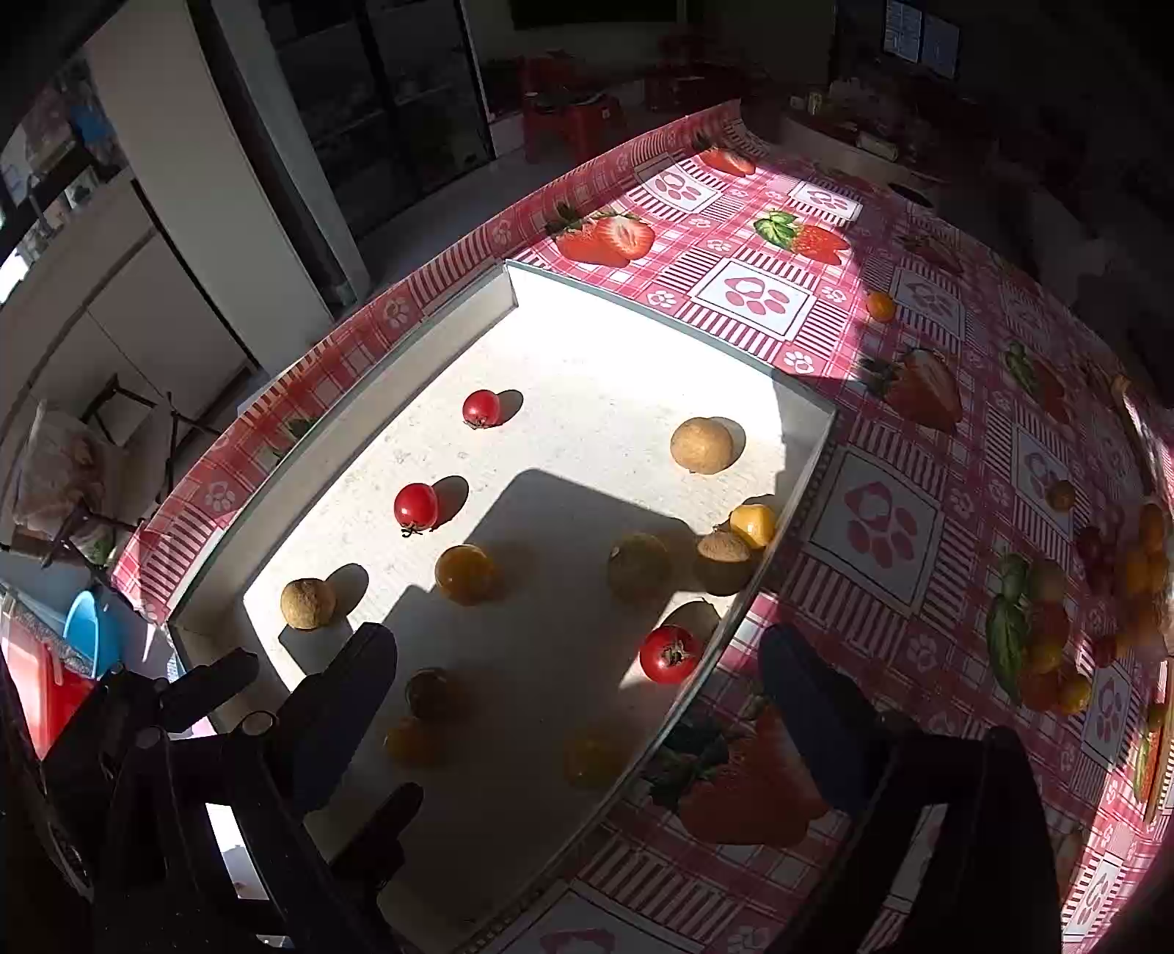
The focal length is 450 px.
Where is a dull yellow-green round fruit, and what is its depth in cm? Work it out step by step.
Pixel: (723, 564)
Opposite edges: (724, 530), (724, 595)
Apparent size = 595 - 530 = 65 px
Physical size ~ 2.5 cm
Depth = focal length * physical size / apparent size = 450 * 2.5 / 65 = 17.3 cm
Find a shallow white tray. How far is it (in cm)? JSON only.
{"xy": [577, 472], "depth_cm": 21.1}
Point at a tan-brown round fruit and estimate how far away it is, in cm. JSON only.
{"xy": [307, 601], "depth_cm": 16.8}
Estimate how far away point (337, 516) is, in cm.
21.3
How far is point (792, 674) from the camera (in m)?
0.086
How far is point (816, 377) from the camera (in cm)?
23.2
